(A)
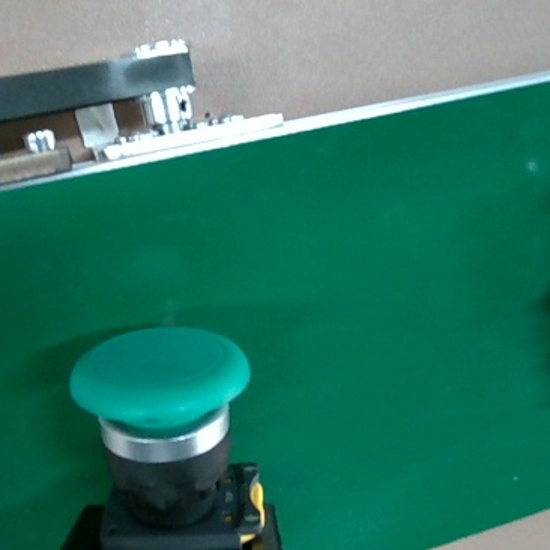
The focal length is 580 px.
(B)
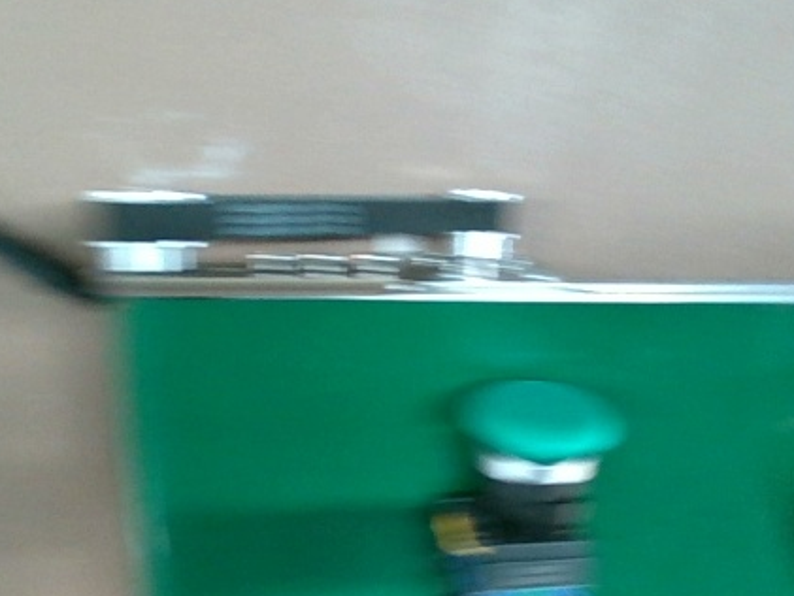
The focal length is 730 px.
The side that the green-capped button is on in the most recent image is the right.
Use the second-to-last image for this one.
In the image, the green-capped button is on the left.
